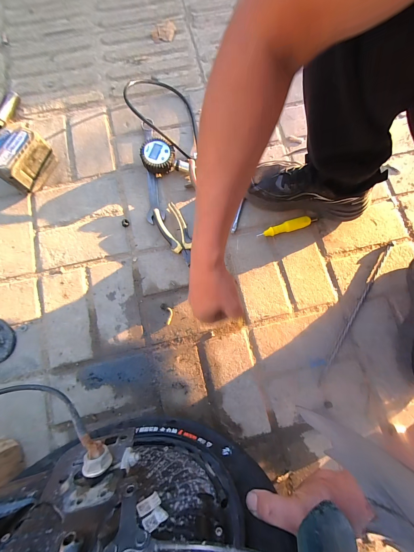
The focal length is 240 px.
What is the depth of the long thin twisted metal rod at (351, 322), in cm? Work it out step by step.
Edges: (391, 241), (318, 383)
Actual size parallel to the image plane ≈ 31.9 cm
Size in pixels = sqrt((391 - 318)^2 + (383 - 241)^2) = 160 px
Depth = focal length * actual size / size in pixels = 240 * 31.9 / 160 = 47.9 cm
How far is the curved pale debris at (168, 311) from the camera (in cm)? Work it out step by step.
Edges: (162, 303), (170, 324)
Actual size parallel to the image plane ≈ 4.6 cm
Size in pixels = sqrt((170 - 162)^2 + (324 - 303)^2) = 22 px
Depth = focal length * actual size / size in pixels = 240 * 4.6 / 22 = 50.2 cm
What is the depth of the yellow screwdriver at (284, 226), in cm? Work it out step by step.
Edges: (258, 235), (317, 218)
Actual size parallel to the image plane ≈ 13.4 cm
Size in pixels = sqrt((317 - 258)^2 + (235 - 218)^2) = 61 px
Depth = focal length * actual size / size in pixels = 240 * 13.4 / 61 = 52.7 cm
